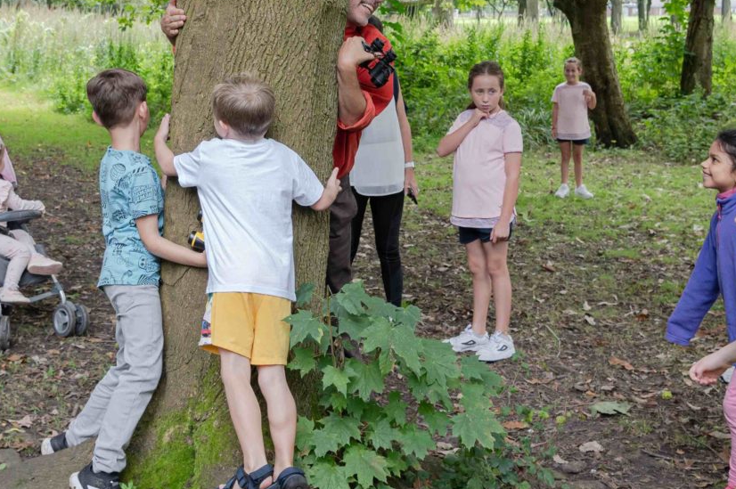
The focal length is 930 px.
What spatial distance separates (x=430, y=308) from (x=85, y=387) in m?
2.66

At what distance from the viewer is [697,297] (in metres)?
4.25

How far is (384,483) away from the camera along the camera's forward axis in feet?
12.4

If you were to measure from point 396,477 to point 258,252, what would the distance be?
46.1 inches

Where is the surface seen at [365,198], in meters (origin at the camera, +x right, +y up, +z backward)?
(-0.01, 0.29, -5.80)

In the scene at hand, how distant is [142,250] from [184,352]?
1.47ft

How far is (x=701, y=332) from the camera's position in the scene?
6832 millimetres

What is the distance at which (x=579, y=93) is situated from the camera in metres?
11.7

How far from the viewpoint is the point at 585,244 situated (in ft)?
31.0

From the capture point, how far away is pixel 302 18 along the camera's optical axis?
3.64 metres

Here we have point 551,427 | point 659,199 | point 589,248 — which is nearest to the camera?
point 551,427

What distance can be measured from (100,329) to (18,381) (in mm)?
1105

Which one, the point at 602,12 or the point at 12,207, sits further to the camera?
the point at 602,12

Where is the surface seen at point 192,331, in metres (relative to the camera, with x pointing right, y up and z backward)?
(-0.69, -0.34, -3.75)

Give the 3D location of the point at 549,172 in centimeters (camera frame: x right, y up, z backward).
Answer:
(276, 110, -1385)

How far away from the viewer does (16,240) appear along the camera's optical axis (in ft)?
21.8

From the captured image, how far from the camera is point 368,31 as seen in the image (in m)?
4.39

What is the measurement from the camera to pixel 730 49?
802 inches

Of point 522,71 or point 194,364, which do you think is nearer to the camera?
point 194,364

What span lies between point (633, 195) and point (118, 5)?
24.0 metres

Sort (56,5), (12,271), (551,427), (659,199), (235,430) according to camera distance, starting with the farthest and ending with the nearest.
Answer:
1. (56,5)
2. (659,199)
3. (12,271)
4. (551,427)
5. (235,430)

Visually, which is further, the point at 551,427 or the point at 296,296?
the point at 551,427

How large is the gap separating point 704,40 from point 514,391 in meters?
13.9
